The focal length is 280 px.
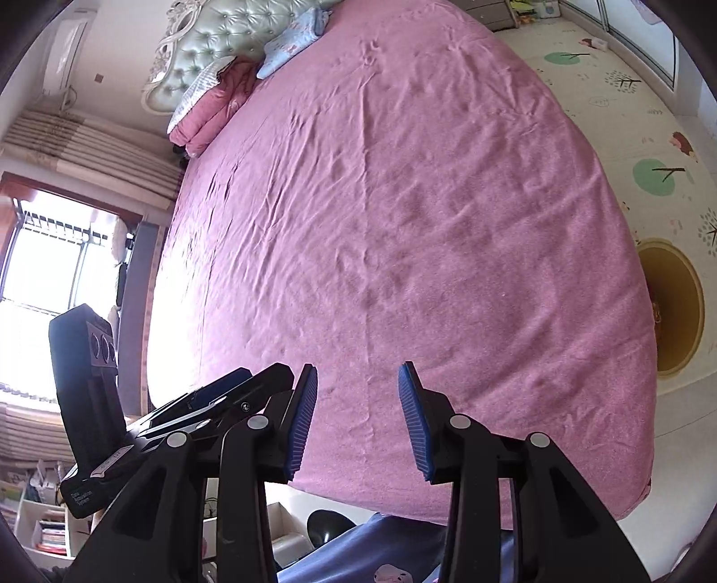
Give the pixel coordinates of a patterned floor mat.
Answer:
(649,157)

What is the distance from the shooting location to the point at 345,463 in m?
0.361

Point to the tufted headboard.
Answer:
(215, 45)

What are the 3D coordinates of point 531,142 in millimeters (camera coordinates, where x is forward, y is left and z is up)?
(290, -253, 230)

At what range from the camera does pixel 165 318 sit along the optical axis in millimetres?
1085

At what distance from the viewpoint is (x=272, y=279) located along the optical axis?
1.856 ft

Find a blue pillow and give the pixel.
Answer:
(291, 40)

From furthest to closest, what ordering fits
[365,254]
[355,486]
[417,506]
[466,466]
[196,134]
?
[196,134] → [365,254] → [355,486] → [417,506] → [466,466]

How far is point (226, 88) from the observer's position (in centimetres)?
104.9

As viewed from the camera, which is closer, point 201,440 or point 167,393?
point 201,440

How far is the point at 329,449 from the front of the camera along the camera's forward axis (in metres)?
0.387

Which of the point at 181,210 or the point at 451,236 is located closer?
the point at 451,236

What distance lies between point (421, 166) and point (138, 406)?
2252 mm

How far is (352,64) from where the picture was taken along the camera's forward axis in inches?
23.39

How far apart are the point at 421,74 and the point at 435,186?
315 millimetres

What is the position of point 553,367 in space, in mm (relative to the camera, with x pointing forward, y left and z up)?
(236, -212, -71)

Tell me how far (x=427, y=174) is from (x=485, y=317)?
23.7 cm

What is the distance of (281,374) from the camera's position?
5.89 inches

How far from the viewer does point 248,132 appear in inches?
36.86

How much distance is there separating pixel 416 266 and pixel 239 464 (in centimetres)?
33.9
